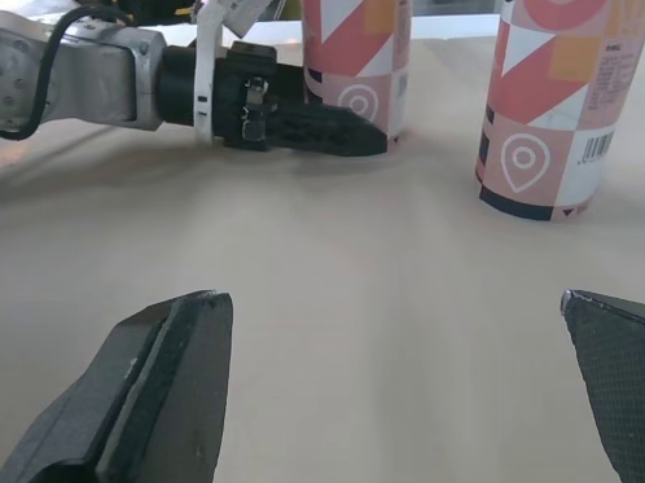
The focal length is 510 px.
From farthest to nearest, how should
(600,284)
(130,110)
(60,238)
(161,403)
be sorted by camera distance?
(130,110) > (60,238) > (600,284) > (161,403)

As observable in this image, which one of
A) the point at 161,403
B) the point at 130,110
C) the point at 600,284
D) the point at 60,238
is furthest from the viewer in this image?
the point at 130,110

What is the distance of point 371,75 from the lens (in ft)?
0.959

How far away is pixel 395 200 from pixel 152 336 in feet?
0.706

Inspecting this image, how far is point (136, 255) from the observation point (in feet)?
0.810

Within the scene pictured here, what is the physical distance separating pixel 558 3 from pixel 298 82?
0.164 meters

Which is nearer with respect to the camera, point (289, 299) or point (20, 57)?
point (289, 299)

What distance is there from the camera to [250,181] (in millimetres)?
296

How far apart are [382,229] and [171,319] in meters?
0.185

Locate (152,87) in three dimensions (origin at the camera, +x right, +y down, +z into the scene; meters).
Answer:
(-0.100, -0.091, 0.308)

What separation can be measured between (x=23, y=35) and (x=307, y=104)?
156 mm

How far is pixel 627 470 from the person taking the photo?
76mm

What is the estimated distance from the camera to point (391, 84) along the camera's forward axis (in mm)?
301

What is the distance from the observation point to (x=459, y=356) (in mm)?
185

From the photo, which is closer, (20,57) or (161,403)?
(161,403)

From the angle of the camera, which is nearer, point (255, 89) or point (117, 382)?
point (117, 382)

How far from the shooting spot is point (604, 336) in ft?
0.276

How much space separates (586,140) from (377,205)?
10.6 cm

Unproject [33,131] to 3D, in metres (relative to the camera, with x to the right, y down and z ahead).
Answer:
(-0.166, -0.063, 0.302)

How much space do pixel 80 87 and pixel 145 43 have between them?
0.151 feet

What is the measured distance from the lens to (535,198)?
250mm

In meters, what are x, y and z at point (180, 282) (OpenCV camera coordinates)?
(-0.062, 0.019, 0.228)

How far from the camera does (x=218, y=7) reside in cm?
28.6
